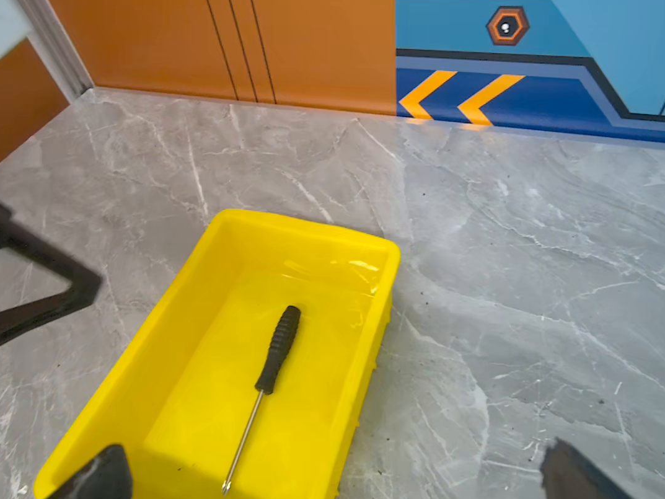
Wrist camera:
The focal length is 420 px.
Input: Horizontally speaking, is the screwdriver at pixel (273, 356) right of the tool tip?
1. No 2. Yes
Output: 1
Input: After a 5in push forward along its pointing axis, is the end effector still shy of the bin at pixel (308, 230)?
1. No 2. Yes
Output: 2
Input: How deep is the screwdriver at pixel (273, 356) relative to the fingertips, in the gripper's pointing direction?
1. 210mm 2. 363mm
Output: 1
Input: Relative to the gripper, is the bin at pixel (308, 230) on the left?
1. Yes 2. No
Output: 1
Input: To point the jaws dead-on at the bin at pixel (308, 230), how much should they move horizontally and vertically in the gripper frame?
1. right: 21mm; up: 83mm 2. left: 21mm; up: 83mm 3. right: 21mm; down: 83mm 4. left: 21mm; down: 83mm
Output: 4
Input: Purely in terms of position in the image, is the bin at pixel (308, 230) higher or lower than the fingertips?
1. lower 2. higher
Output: 2
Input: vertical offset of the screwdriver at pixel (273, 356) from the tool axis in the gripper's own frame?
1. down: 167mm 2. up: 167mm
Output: 1
